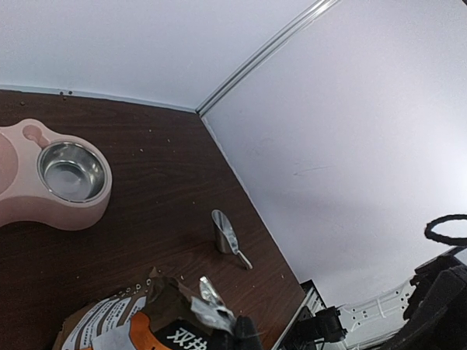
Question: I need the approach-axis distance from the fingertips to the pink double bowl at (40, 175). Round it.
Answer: about 22 cm

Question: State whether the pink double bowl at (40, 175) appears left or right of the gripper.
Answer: left

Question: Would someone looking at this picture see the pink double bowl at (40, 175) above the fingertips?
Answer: yes

